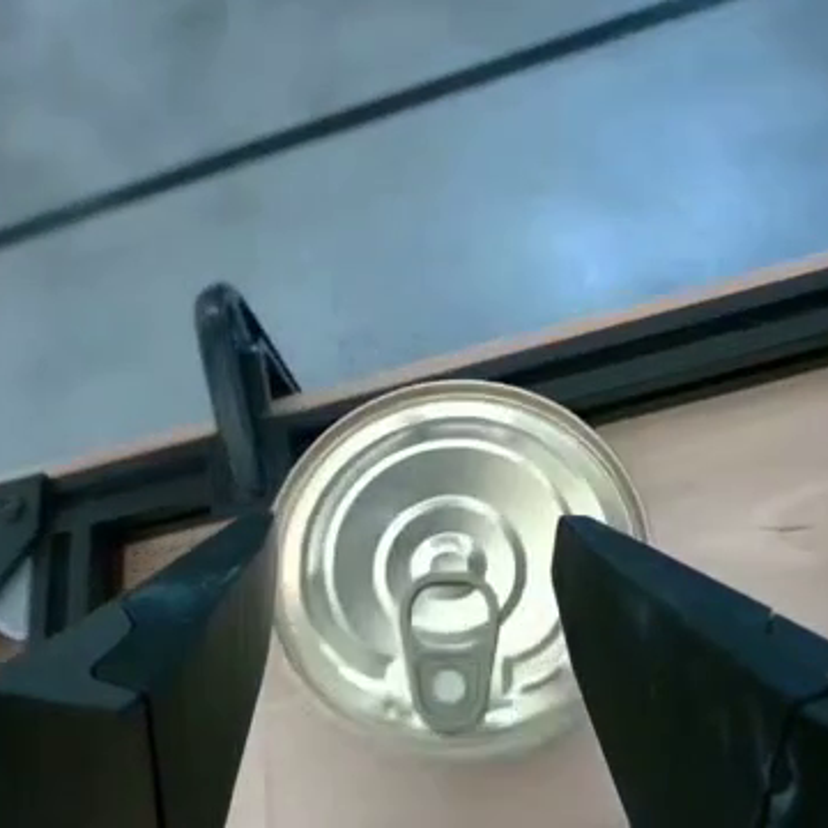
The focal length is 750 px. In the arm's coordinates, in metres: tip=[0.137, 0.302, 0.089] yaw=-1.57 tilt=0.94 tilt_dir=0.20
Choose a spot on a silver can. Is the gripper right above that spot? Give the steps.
Silver can: at (451, 564)
Spot straight below the gripper: (460, 648)
Gap right in the picture ≈ -0.001 m
Gap up in the picture ≈ 0.017 m
Picture right, in the arm's axes = (cos(yaw), sin(yaw)) = (cos(-1.57), sin(-1.57)) = (0.001, -1.000)
Picture up, in the arm's axes = (-sin(yaw), cos(yaw)) = (1.000, 0.001)
Move = gap right · picture right + gap up · picture up = -0.001 · (0.001, -1.000) + 0.017 · (1.000, 0.001) = (0.017, 0.001) m
Goal = tip + move = (0.137, 0.302) + (0.017, 0.001) = (0.154, 0.303) m
Distance to move = √(0.017² + 0.001²) = 0.017 m
Lined up (within 0.02 m)? 0.017 < 0.02, so yes
